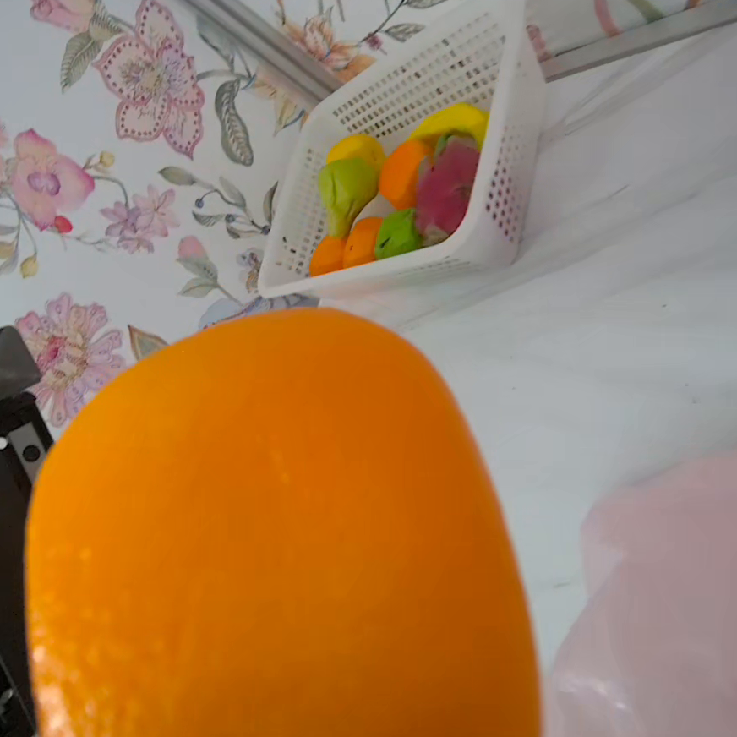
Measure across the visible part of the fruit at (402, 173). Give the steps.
Actual span ≈ 7.5 cm
Edge pixels: (392, 205), (414, 138)
Span in the image = √((414 − 392)² + (205 − 138)²) = 71 px
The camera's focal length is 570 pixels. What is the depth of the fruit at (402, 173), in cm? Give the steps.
Distance = focal length × actual span / span in the image = 570 × 7.5 / 71 = 60.2 cm
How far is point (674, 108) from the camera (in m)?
0.450
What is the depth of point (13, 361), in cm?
17.4
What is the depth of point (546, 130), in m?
0.553
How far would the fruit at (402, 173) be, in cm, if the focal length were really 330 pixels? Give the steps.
Distance = focal length × actual span / span in the image = 330 × 7.5 / 71 = 34.9 cm
